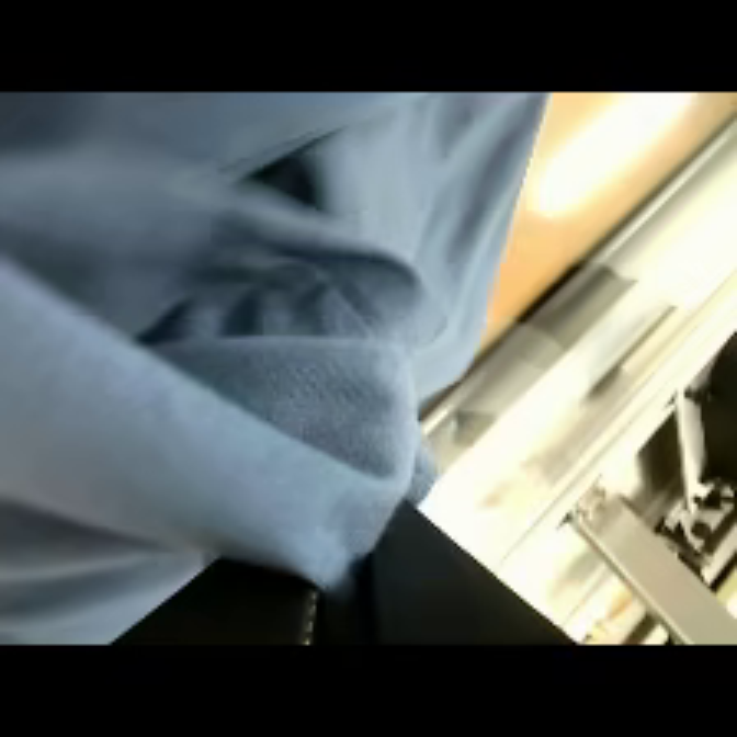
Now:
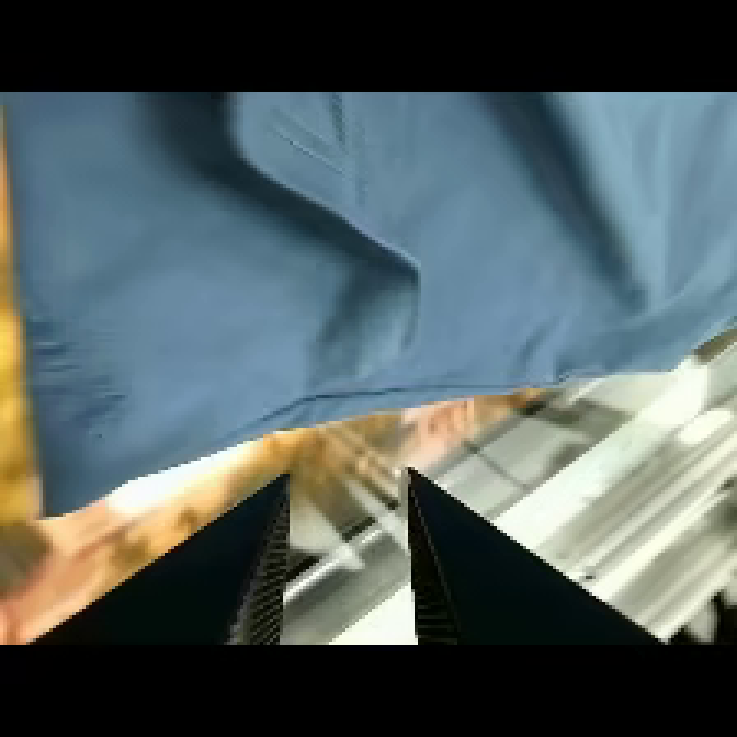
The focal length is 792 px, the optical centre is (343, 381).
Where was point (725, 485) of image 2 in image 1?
[568, 518]
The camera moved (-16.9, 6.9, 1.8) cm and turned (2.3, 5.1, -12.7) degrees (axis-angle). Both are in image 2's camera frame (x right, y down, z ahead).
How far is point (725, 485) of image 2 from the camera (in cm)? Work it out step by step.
Match in image 1: (568, 518)
Lens distortion: small
Corrected for the turn = (568, 518) rotated by (-2.3, -5.1, 12.7) degrees = (457, 586)
Parallax in x = 457 - 725 = -268 px
Pixels from centre = 457 - 343 = 114 px
Depth = (focal length * move right - pixels from centre * move ahead) / parallax = (792 * (-16.9) - 114 * 1.8) / (-268) = (-13384.8 - 205.2) / (-268) = -13590 / (-268) = 50.7 cm
